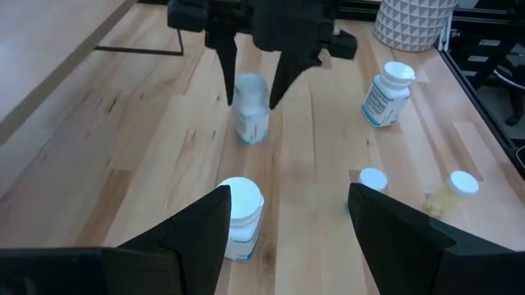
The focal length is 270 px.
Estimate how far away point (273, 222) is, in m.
0.29
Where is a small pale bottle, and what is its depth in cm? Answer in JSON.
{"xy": [460, 188], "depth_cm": 25.9}
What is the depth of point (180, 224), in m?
0.07
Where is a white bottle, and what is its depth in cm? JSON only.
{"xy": [389, 91], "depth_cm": 35.5}
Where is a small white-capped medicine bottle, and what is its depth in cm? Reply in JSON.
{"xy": [247, 196], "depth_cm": 21.5}
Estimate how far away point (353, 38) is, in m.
0.26
